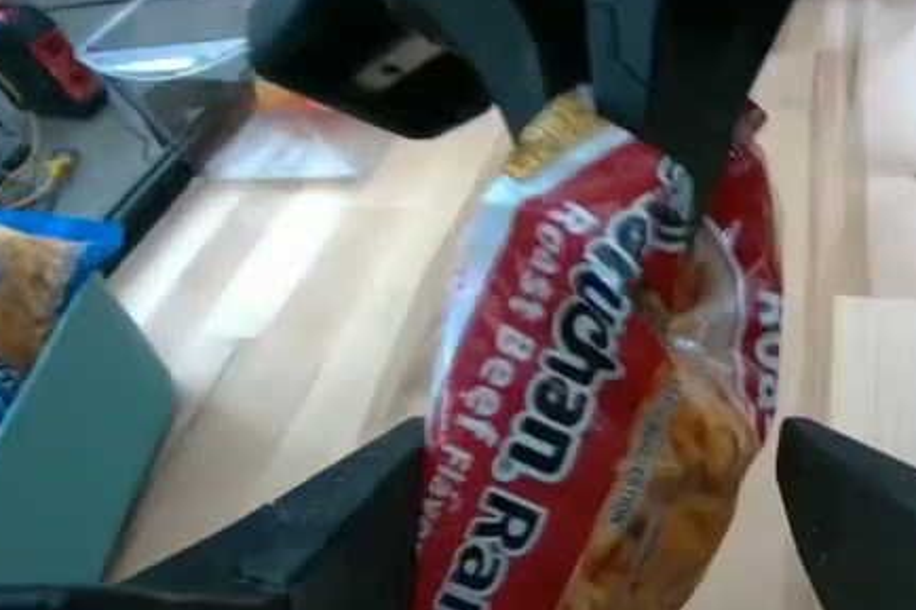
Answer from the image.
Input: how far is the red-and-yellow Maruchan packet located at <606, 404> off the gripper centerline, left or right? Answer in m.
Output: left by 0.002
Input: Do the fingers need to come up or go down in the wrist cam's view to aim at the red-and-yellow Maruchan packet located at <606, 404>?
Output: up
